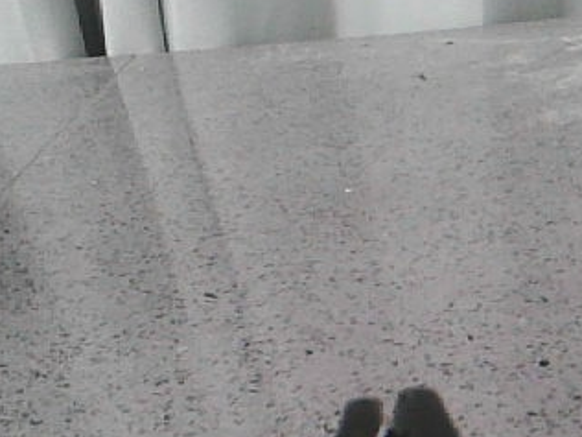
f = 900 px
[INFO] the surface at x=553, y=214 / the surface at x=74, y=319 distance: 19 cm.
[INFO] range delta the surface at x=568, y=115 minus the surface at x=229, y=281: 11 cm.
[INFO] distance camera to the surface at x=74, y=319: 34 cm.
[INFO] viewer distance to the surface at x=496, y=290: 31 cm.
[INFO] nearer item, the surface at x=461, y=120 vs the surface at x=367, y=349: The surface at x=367, y=349.
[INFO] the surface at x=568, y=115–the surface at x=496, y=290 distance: 18 cm.
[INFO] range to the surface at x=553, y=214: 36 cm.
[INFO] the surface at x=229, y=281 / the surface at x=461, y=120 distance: 19 cm.
